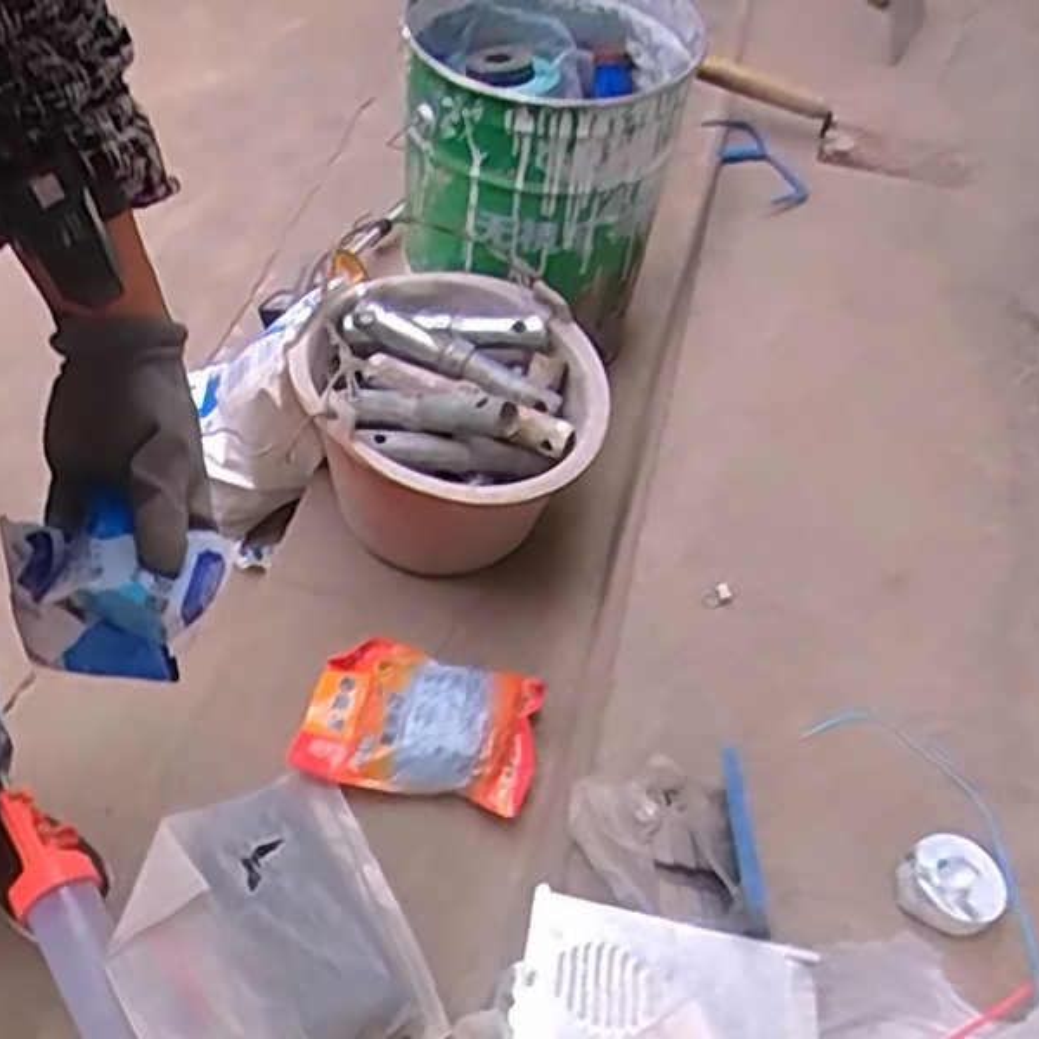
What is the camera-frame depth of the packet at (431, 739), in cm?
95.7
